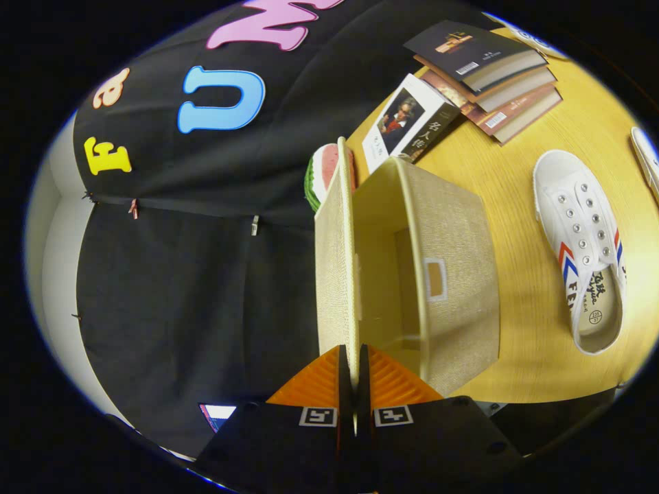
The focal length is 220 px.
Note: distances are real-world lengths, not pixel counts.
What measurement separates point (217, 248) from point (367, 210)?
0.996 meters

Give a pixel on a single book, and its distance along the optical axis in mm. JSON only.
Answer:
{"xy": [408, 123], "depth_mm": 345}

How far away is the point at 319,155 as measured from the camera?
0.599 metres

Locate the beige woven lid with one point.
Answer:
(336, 254)

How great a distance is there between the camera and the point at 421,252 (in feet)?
0.561

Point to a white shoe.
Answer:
(579, 247)

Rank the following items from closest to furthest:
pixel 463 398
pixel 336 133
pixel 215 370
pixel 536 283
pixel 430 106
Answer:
pixel 463 398 → pixel 536 283 → pixel 430 106 → pixel 336 133 → pixel 215 370

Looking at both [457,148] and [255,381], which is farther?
[255,381]

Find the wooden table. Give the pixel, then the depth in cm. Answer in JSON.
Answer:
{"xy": [521, 206], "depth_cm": 21.6}

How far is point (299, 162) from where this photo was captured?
2.958ft

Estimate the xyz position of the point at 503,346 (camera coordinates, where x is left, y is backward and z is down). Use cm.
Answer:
(-23.1, -20.7, 15.4)

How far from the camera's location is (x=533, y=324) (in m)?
0.176

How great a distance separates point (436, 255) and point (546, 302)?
0.582ft

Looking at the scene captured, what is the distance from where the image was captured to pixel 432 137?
0.329 meters

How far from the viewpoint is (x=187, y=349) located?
859 millimetres

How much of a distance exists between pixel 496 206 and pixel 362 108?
65.1cm

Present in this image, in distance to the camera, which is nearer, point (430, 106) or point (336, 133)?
point (430, 106)

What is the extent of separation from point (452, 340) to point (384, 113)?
536mm

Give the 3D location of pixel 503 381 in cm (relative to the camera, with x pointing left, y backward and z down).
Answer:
(-23.4, -18.4, 21.4)

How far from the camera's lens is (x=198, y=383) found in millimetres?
810

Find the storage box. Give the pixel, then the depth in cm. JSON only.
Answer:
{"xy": [452, 274], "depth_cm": 18.5}

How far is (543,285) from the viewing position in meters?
0.175
